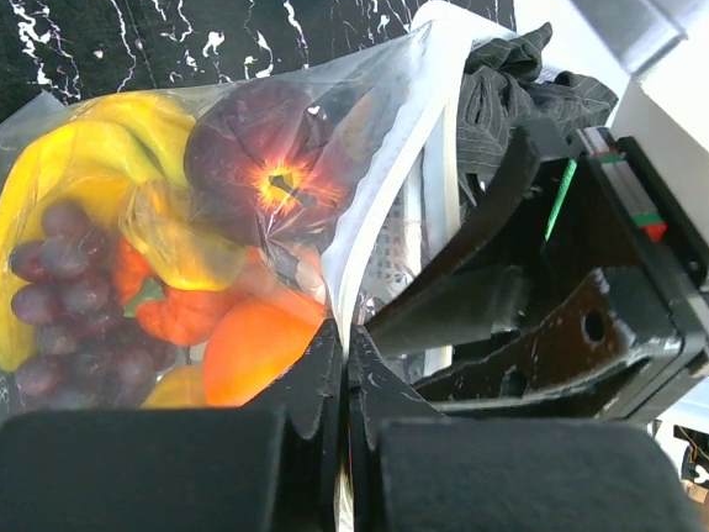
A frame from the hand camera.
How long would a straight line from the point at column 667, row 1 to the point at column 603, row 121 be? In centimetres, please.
48.6
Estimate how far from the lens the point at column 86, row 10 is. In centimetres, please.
28.7
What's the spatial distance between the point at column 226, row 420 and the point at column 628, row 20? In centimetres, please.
10.0
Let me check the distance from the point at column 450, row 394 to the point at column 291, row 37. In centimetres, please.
33.7
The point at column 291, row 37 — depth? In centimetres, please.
39.1
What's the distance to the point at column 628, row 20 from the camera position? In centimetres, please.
8.9
